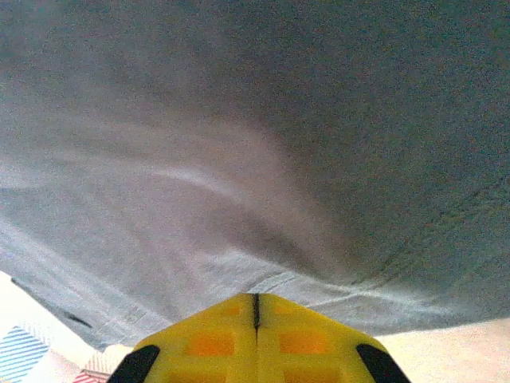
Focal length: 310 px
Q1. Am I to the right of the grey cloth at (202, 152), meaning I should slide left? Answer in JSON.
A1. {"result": true}

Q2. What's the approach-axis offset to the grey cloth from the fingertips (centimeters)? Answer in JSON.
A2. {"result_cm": 1.3}

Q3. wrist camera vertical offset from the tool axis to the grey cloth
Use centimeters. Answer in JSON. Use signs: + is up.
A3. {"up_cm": 4.5}

